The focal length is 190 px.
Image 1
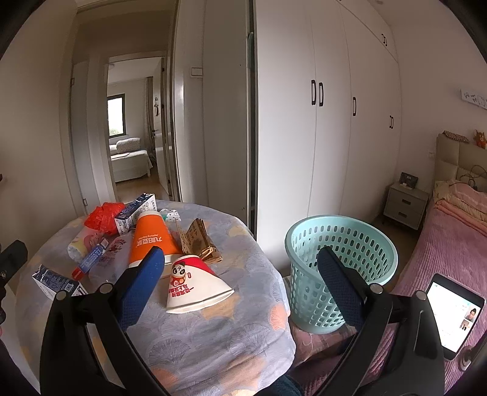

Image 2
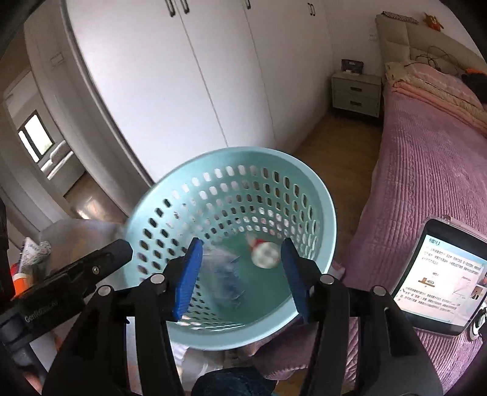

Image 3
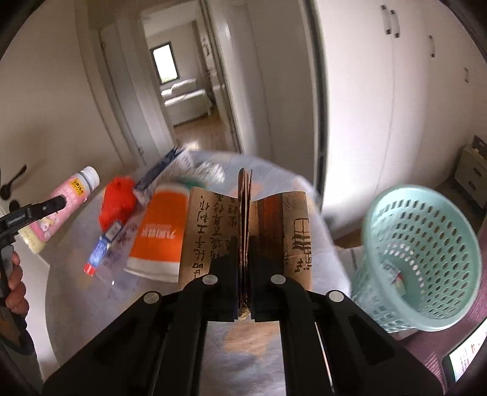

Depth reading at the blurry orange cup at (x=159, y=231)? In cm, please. Approximately 19.8 centimetres.
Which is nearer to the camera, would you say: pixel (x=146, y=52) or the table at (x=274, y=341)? The table at (x=274, y=341), by the look of it.
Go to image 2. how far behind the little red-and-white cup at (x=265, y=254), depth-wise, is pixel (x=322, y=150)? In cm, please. Depth difference is 97.3 centimetres.
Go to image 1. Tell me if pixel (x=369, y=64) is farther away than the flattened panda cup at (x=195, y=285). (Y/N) Y.
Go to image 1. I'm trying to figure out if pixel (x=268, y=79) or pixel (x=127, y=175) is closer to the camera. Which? Pixel (x=268, y=79) is closest.
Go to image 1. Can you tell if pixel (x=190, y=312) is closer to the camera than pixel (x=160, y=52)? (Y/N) Y.
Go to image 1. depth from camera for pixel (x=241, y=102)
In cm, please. About 67.4 centimetres.
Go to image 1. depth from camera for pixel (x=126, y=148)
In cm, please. It's 388.0 centimetres away.
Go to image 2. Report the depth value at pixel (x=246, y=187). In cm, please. Depth: 32.5 centimetres.
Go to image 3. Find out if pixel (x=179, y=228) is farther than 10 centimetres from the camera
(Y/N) Y.
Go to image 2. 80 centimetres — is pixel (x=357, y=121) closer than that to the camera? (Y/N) N.
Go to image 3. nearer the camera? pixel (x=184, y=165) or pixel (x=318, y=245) Should be pixel (x=318, y=245).
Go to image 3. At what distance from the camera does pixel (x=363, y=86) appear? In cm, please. I'd estimate 42.3 centimetres.
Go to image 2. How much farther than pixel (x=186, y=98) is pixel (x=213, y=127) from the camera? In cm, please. 14.3 centimetres behind.
